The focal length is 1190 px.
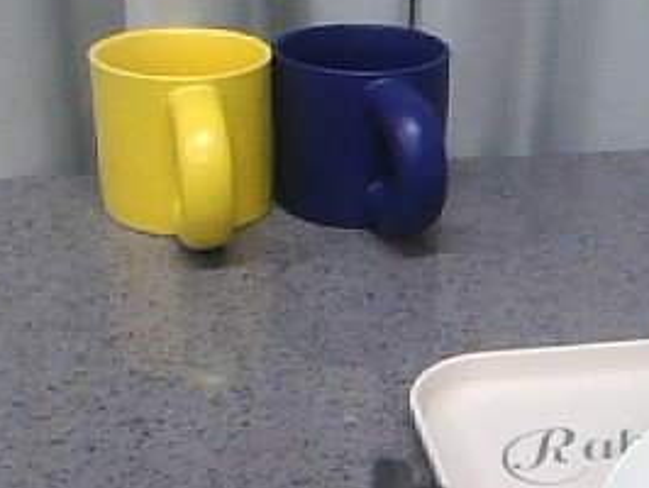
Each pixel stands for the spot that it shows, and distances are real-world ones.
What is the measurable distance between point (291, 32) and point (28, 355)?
0.769ft

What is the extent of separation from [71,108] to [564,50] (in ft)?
0.907

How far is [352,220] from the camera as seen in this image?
1.948 feet

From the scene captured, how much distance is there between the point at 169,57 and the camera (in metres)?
0.626

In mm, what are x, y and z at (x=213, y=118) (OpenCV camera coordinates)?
(-50, -56, 542)

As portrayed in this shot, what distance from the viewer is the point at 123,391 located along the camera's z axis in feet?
1.504

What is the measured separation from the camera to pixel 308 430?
43.4cm

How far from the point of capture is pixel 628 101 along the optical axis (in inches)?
27.12

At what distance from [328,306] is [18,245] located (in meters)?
0.160

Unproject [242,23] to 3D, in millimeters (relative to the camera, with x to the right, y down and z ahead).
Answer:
(-44, -119, 654)

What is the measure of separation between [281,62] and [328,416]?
0.683 ft

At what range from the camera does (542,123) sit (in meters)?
0.694

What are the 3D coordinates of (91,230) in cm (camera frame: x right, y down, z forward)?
(-11.4, -0.6, 59.2)

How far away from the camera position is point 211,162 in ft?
1.740

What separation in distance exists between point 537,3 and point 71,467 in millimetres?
383

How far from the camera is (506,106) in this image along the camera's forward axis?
0.686 m

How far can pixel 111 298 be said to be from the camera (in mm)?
529

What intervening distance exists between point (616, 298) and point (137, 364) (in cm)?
21.1
